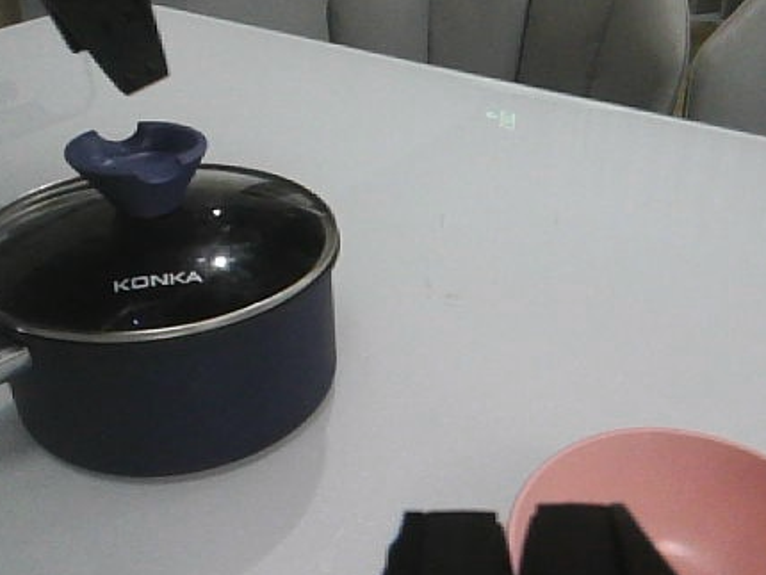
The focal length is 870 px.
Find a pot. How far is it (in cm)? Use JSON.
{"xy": [150, 292], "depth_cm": 37.8}
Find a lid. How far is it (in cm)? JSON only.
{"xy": [70, 266], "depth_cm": 38.9}
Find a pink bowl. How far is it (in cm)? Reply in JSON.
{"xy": [752, 538], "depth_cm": 37.0}
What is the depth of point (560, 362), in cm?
51.6
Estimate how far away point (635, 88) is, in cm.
106.0
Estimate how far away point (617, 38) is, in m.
1.085
